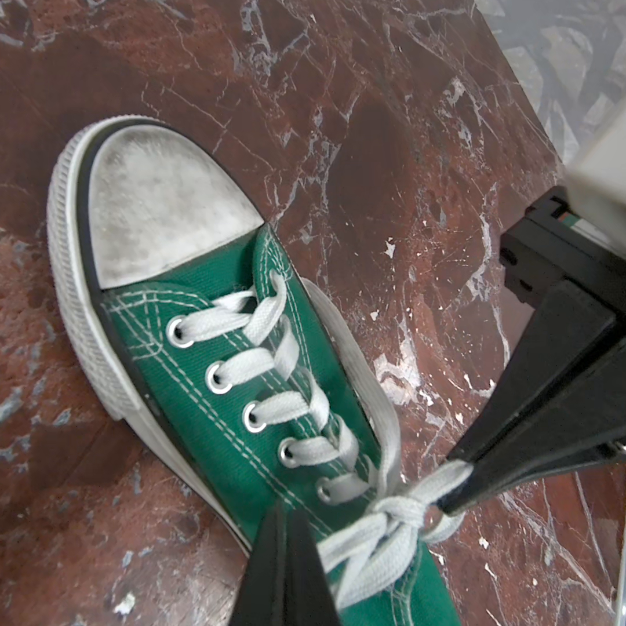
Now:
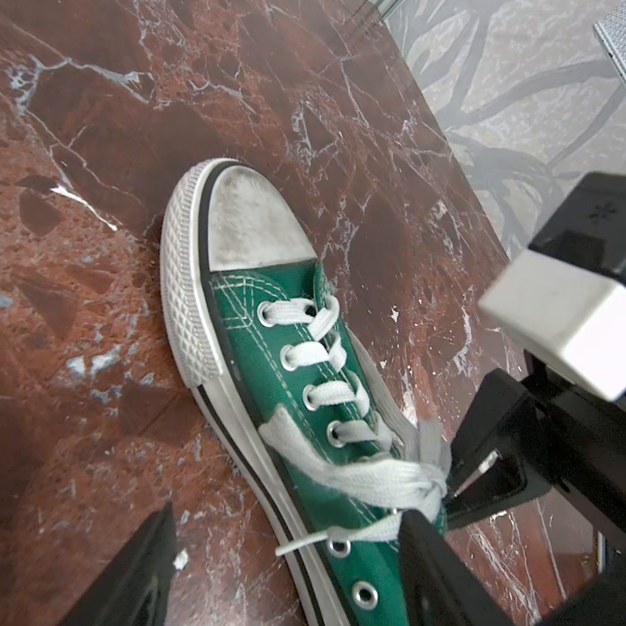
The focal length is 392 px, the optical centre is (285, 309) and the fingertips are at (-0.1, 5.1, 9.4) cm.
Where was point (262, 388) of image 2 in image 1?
[185, 424]
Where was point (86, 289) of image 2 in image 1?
out of view
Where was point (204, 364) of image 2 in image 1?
[118, 398]
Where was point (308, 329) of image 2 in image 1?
[244, 333]
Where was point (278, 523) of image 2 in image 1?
[239, 539]
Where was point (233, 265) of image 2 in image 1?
[128, 277]
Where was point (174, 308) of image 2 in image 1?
[72, 335]
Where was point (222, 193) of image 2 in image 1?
[103, 178]
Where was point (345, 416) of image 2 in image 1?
[298, 434]
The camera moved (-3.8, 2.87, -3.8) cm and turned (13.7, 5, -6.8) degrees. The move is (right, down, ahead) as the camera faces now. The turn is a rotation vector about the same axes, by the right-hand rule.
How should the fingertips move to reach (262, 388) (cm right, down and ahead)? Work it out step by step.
Match in image 1: (185, 424)
Lens distortion: small
Corrected for the turn = (185, 424) rotated by (-13.7, -5, 6.8) degrees = (114, 524)
Parallax in x = 114 - 262 = -148 px
Pixels from centre = 114 - 285 = -171 px
Depth = (focal length · move right - pixels from centre · move ahead) / parallax = (392 · (-3.8) - (-171) · (-3.8)) / (-148) = (-1489.6 - 649.8) / (-148) = -2139.4 / (-148) = 14.5 cm
Right of the camera ≈ -0.9 cm
Down from the camera ≈ 2.7 cm
From the fingertips = (right, down, depth) - fingertips = (-0.9, 2.7, 14.5) - (-0.1, 5.1, 9.4) = (-0.8, -2.4, 5.1) cm
If I closed now, would that point be between the fingertips? no
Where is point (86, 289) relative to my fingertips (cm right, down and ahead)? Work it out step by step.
Match in image 1: out of view, so can't triangulate
Estimated depth ≈ 15.0 cm
Right of the camera = (x - centre x) · depth / focal length = (86 - 285) · 15.0 / 392 = -7.6 cm
Down from the camera = (y - centre y) · depth / focal length = (289 - 309) · 15.0 / 392 = -0.8 cm
From the fingertips = (right, down, depth) - fingertips = (-7.6, -0.8, 15.0) - (-0.1, 5.1, 9.4) = (-7.5, -5.9, 5.6) cm
If I closed now, would that point be between the fingertips? no
